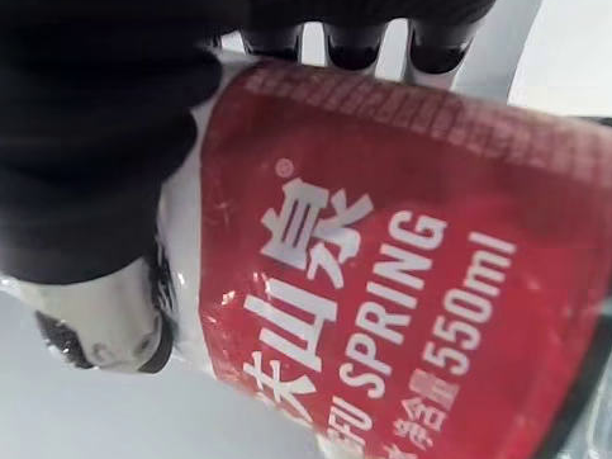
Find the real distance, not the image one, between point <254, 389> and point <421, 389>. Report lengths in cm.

3.4 cm

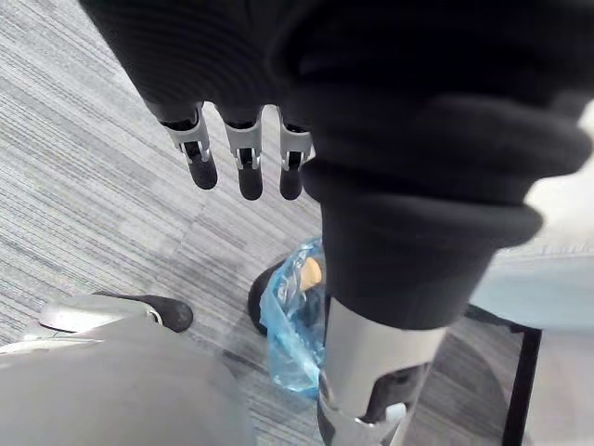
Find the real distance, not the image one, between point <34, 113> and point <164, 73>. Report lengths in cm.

61.9 cm

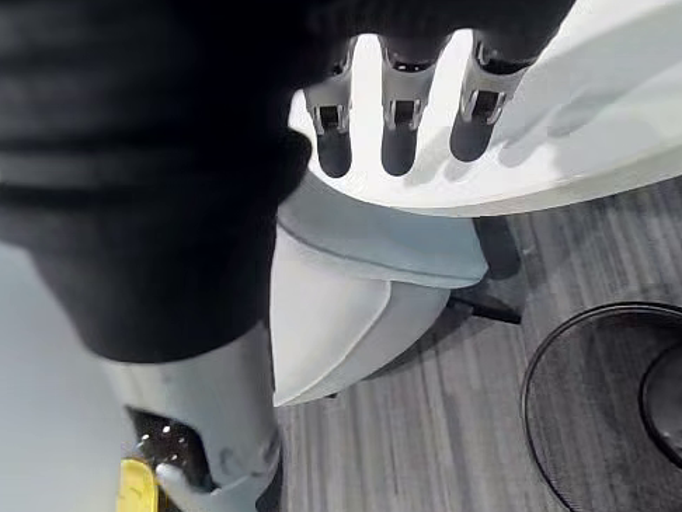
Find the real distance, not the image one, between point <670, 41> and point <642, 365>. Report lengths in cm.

68.8 cm

